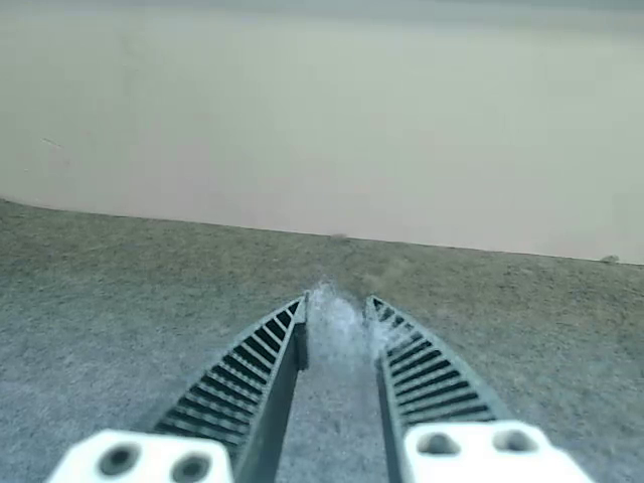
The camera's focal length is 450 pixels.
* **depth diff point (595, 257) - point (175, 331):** 13.4 centimeters
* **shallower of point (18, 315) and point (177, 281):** point (18, 315)
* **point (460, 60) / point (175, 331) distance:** 37.0 centimeters
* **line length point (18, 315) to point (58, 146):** 23.3 centimeters
